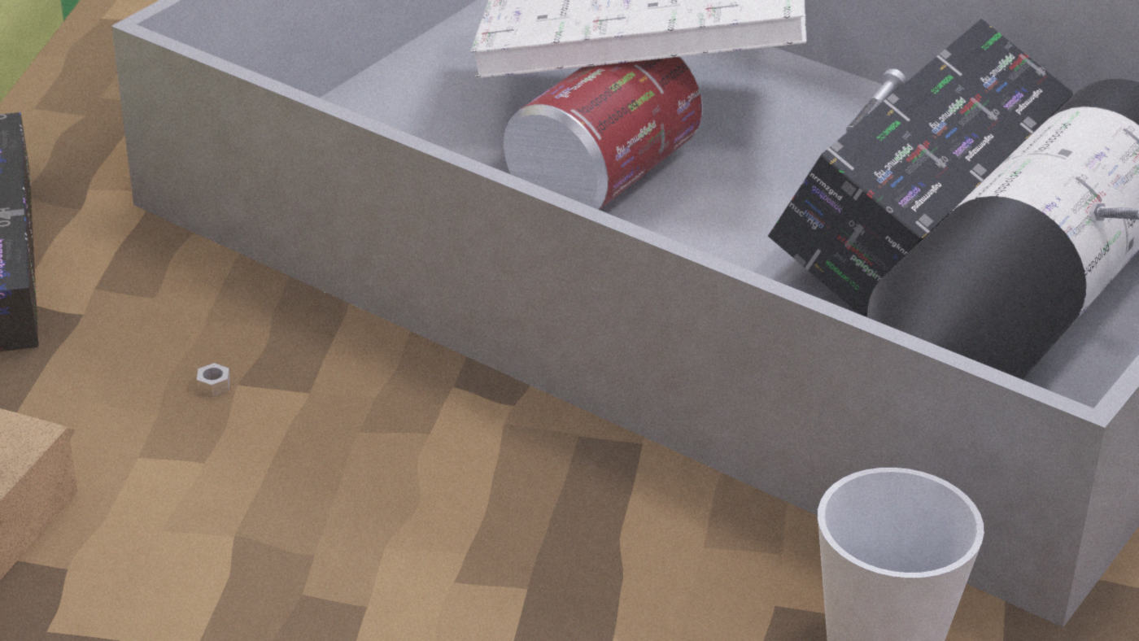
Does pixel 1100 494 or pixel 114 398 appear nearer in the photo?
pixel 1100 494

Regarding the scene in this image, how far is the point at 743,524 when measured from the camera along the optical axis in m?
1.06

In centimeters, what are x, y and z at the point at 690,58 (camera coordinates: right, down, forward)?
(8.0, -17.4, 143.0)

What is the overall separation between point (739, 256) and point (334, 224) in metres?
0.23

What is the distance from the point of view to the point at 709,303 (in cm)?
104.0

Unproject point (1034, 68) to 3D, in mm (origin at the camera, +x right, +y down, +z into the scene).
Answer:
(274, -148, 1273)

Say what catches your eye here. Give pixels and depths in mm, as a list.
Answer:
- nut (213,380): 1133 mm
- can (604,128): 1233 mm

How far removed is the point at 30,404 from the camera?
112.8 centimetres

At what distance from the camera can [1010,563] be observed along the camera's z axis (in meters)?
1.01

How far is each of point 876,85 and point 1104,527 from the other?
1.557 ft

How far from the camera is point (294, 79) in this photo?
135.2cm

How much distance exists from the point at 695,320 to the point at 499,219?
0.392ft

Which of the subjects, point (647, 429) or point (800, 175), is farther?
point (800, 175)

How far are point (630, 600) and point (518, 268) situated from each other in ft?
0.63

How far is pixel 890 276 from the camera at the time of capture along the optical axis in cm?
110.5

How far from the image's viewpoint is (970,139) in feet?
3.97

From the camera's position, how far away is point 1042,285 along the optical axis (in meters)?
1.10

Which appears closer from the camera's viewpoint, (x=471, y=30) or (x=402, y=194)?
(x=402, y=194)
